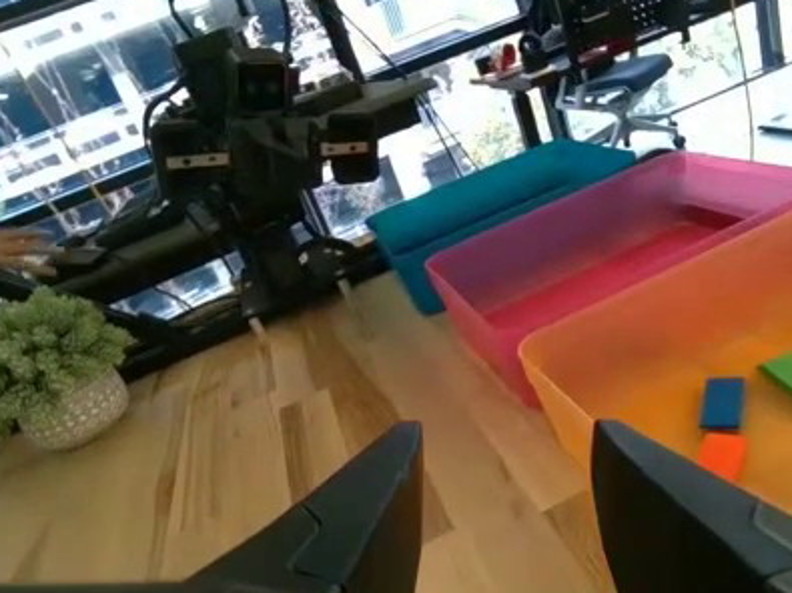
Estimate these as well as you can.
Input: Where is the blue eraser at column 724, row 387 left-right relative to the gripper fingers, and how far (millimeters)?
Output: Should be 145mm to the right.
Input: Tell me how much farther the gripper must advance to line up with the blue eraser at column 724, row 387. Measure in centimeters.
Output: I'd say 24.3cm.
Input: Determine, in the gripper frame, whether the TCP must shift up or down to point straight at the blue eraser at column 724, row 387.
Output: It's down.
